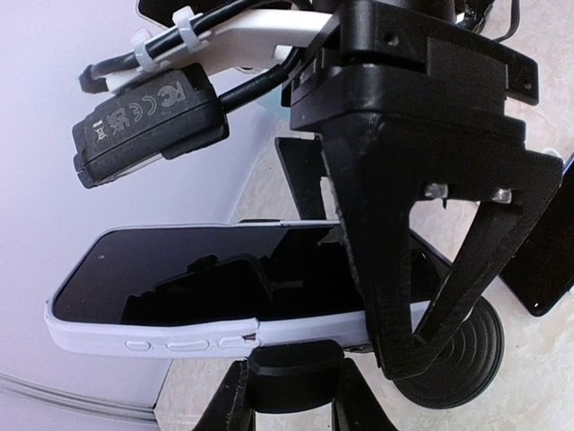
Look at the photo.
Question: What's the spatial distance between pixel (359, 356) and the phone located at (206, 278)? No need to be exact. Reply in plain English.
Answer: I'd say 26 cm.

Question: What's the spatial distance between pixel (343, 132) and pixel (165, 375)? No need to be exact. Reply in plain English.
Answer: I'd say 77 cm.

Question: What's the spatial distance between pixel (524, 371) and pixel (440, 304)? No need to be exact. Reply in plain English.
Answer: I'd say 20 cm.

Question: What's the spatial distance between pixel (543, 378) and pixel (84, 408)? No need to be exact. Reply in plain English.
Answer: I'd say 79 cm.

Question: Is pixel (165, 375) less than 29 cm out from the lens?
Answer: No

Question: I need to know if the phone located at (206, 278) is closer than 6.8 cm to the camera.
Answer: No

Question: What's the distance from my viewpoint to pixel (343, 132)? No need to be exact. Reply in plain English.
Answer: Maybe 6 cm.

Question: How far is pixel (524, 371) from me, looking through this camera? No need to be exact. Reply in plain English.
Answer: 18 cm, roughly.

